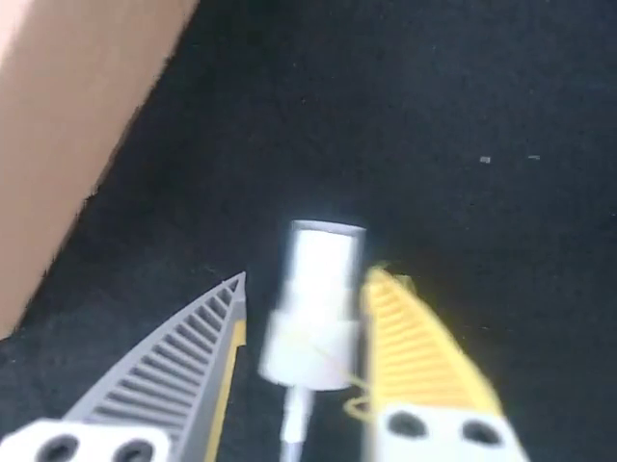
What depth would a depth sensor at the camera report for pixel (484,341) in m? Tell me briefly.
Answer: 0.135 m.
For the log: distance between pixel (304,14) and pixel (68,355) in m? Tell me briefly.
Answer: About 0.135 m apart.
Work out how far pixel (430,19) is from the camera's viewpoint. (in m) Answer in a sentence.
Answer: It's roughly 0.141 m from the lens.
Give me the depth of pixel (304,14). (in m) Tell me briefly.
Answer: Roughly 0.146 m.
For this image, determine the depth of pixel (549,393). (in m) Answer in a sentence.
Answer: Pixel (549,393) sits about 0.132 m away.
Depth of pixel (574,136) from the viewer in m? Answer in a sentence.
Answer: It's about 0.134 m away.
